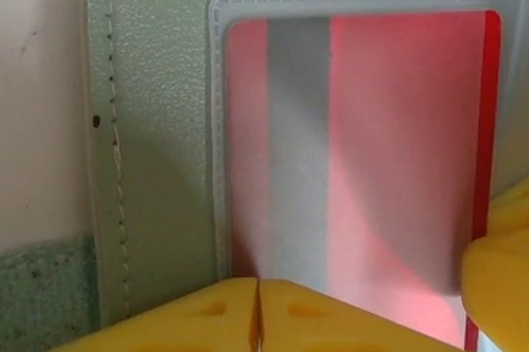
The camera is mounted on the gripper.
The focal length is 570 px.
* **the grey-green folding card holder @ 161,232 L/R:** left
